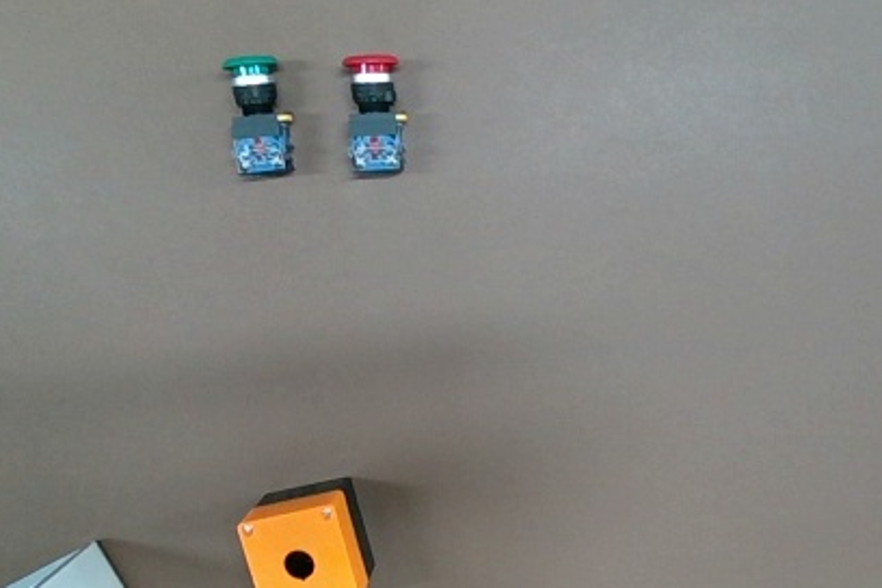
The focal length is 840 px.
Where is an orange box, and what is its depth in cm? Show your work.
Location: (303, 541)
Edges: (250, 568), (366, 535)
Span in pixels = √((366 − 250)² + (568 − 535)²) = 121 px
Real span ≈ 8.6 cm
Depth = focal length × real span / span in pixels = 840 × 8.6 / 121 = 59.7 cm
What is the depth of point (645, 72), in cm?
58.8
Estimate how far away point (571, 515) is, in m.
0.656
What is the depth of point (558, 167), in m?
0.603
